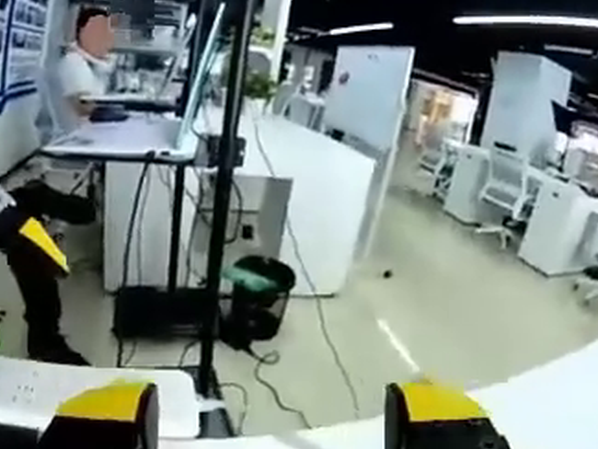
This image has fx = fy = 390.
estimated depth of point (400, 80): 2.0 m
further back: point (151, 324) or the strip near (43, 389): point (151, 324)
point (517, 400) camera depth: 0.4 m
point (499, 374) vs the monitor stand near (221, 170) nearer: the monitor stand near (221, 170)
point (175, 311) distance from viewpoint: 1.5 m
